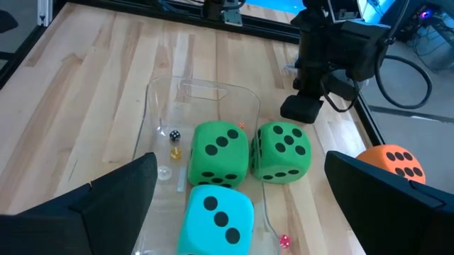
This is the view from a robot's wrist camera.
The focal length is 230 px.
What vertical correction in the tool frame aligns the tool tip with the teal die seen at (218, 223), in m? Format: JSON Count up as positive.
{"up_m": -0.136}

How much approach distance remains between the fingertips and the green die seen at (220, 155), in m? Format: JSON
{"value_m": 0.181}

How far must the jaws travel forward to reach the level of the teal die seen at (218, 223), in m? Format: JSON
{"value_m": 0.109}

Estimate the left/right move needed to align the gripper with the small black die seen at (175, 137). Give it in m. Format: JSON Positive means right.
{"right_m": -0.096}

Are the gripper and the green die seen at (220, 155) aligned to within 0.047 m? Format: JSON
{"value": false}

